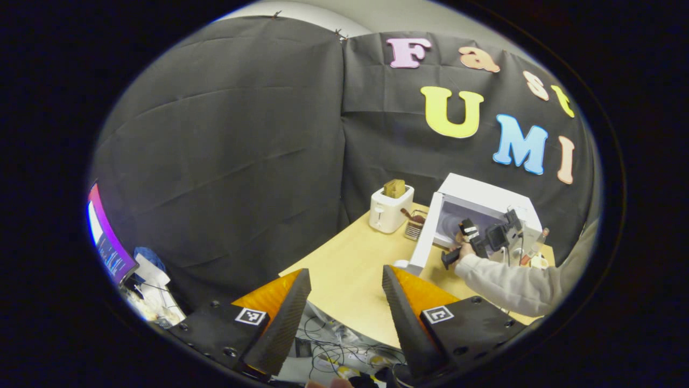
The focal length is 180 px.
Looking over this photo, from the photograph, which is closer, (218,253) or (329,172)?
(218,253)

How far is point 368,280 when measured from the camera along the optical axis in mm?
499

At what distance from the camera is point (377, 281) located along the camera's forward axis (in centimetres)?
49.1

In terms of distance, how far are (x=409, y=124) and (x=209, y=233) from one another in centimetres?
121.1

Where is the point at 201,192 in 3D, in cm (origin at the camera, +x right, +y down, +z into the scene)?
(-59.6, -2.0, 52.2)

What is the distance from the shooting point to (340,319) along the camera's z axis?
36.4 centimetres

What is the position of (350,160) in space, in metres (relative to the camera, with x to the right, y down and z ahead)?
(0.036, -0.272, 1.117)

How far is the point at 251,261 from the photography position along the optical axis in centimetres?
77.1

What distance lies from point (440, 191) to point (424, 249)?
0.327m

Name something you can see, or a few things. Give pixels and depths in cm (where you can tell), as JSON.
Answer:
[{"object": "floor", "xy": [339, 358]}, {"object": "white toaster", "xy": [388, 208], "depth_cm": 66.1}, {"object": "small wire rack", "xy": [413, 229]}, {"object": "lit screen", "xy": [105, 242]}, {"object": "white microwave", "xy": [487, 202], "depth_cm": 44.8}]

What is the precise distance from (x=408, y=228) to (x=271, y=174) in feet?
2.247

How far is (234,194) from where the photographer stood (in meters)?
0.651

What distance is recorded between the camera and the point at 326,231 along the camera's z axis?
45.41 inches

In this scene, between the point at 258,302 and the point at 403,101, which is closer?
the point at 258,302

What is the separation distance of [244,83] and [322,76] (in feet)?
1.600

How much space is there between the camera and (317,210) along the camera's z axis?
1054 millimetres

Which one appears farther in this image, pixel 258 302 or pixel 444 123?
pixel 444 123

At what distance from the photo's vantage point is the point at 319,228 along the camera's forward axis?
1096 mm
